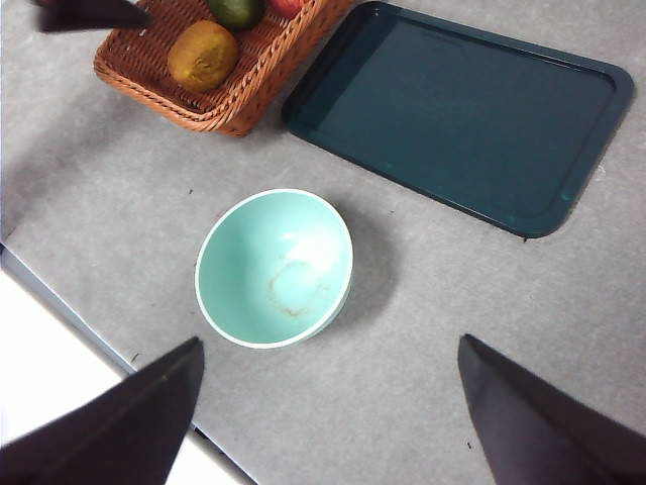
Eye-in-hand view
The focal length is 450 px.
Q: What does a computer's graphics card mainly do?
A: It processes and produces the images shown on the screen.
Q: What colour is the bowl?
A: Pale mint green
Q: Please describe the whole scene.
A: A camera looks down on a grey, speckled surface with an empty pale green bowl near the middle and a flat dark tray at the upper right. A brown woven basket holding what look like fruits or vegetables sits at the top left. Two dark, blurry gripper fingers show at the bottom, and part of a white surface is at the lower left.
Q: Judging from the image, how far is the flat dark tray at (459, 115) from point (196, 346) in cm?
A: 33.8cm
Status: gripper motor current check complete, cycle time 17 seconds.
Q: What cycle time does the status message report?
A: 17 seconds
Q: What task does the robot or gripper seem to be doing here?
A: Possibly picking up or moving the bowl
